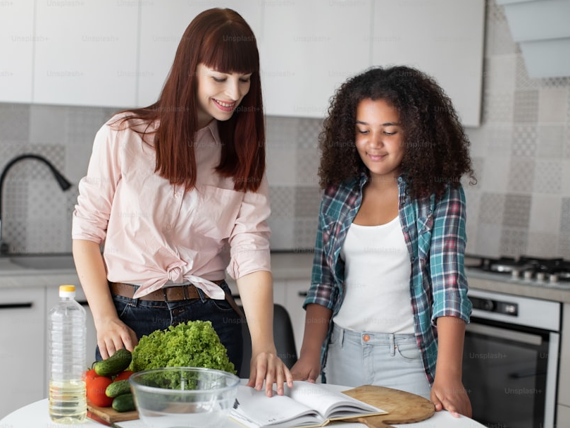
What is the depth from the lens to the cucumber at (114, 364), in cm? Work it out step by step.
Edges: (95, 373), (131, 353)
True size parallel to the image plane: about 7.6 cm
Size in the image = sqrt((131 - 95)^2 + (373 - 353)^2) = 41 px
Focal length: about 770 px
Depth = focal length * true size / size in the image = 770 * 7.6 / 41 = 142.7 cm
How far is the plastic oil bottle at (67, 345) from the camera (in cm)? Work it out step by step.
Edges: (66, 284), (67, 423)
True size parallel to the image plane: about 24.6 cm
Size in the image = sqrt((67 - 66)^2 + (423 - 284)^2) = 139 px
Depth = focal length * true size / size in the image = 770 * 24.6 / 139 = 136.3 cm
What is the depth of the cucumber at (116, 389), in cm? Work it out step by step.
Edges: (105, 393), (130, 384)
True size parallel to the image plane: about 4.7 cm
Size in the image = sqrt((130 - 105)^2 + (393 - 384)^2) = 27 px
Depth = focal length * true size / size in the image = 770 * 4.7 / 27 = 134.0 cm
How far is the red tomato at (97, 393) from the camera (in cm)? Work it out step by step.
Edges: (99, 376), (99, 407)
True size parallel to the image plane: about 5.8 cm
Size in the image = 407 - 376 = 31 px
Depth = focal length * true size / size in the image = 770 * 5.8 / 31 = 144.1 cm
